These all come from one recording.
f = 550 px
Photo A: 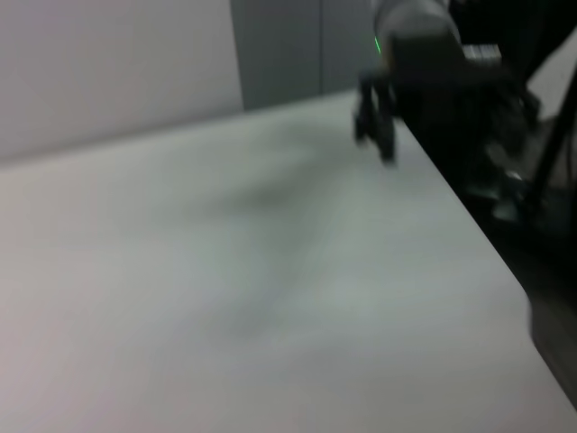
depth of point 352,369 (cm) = 50.5
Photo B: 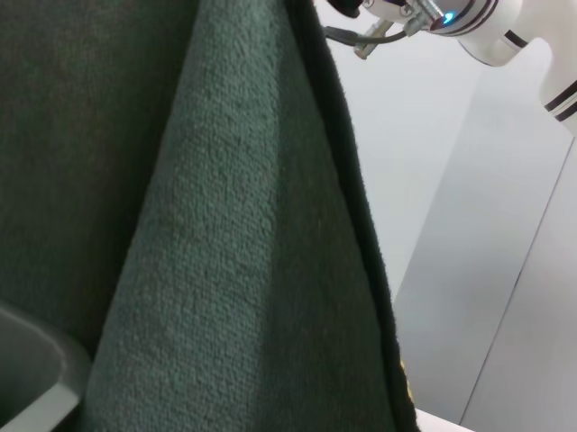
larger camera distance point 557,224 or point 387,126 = point 557,224
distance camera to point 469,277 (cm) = 134.7
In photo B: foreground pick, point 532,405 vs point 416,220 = point 416,220
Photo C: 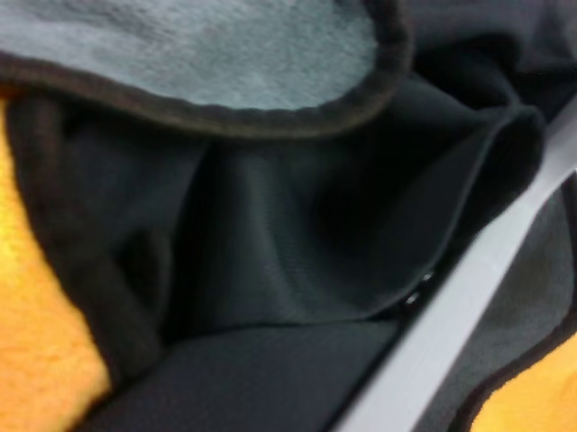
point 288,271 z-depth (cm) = 11.9
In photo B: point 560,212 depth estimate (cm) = 130.3
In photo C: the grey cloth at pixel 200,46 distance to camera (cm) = 12.8
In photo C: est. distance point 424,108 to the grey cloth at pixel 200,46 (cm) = 6.4
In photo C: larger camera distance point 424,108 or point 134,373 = point 424,108
